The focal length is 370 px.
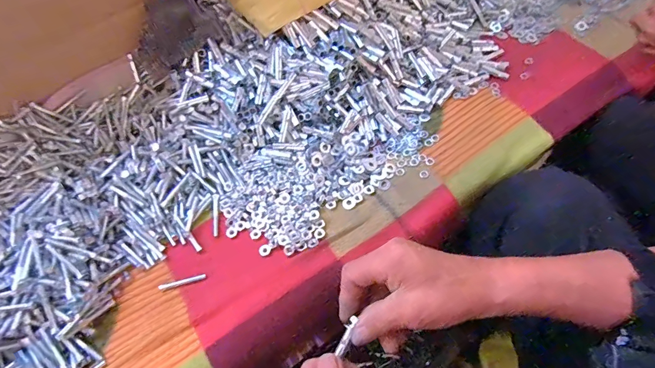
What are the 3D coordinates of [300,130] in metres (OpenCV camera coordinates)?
(-0.038, -0.075, 0.518)

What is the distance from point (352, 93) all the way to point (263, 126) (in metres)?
0.138

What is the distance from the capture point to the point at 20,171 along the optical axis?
0.510 meters

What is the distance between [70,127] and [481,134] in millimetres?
621

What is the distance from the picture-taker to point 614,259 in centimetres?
30.5

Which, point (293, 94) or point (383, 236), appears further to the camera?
point (293, 94)

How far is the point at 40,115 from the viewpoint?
0.556 metres

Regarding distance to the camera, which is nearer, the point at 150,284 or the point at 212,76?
the point at 150,284

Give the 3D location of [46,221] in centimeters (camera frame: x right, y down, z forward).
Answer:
(-34.7, 4.7, 45.6)

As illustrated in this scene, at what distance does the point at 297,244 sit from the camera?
1.523 ft

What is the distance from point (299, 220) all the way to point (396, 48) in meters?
0.296

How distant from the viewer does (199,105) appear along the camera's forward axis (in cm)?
52.2

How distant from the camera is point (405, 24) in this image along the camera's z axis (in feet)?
1.907

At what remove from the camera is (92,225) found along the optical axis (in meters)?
0.467

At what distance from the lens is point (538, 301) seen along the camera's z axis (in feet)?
0.975

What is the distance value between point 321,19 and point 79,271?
0.453 metres

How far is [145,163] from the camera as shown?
1.698ft

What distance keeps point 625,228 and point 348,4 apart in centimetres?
44.0

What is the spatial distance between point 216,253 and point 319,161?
0.183 metres

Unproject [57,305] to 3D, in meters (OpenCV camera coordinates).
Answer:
(-0.309, 0.139, 0.422)

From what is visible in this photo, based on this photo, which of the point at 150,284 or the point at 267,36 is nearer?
the point at 150,284
